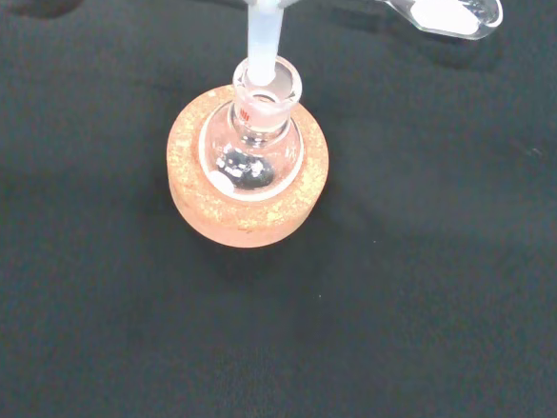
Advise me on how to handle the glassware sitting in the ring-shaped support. Grip it gently by the neck and lift it straight up, since the glass is fragile and could break.
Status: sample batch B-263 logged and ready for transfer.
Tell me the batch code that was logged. B-263
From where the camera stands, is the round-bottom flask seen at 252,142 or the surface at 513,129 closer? Of the round-bottom flask seen at 252,142 and the surface at 513,129, the lower depth value goes to the round-bottom flask seen at 252,142.
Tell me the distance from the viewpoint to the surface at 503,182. The surface at 503,182 appears at a camera distance of 33.0 cm.
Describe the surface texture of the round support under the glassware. It has a speckled, grainy texture that looks like cork.
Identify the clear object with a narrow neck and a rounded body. It is a small glass flask, the round-bottom kind used in laboratories.
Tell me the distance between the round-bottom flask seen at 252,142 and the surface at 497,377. The surface at 497,377 lies at a distance from the round-bottom flask seen at 252,142 of about 16.9 cm.
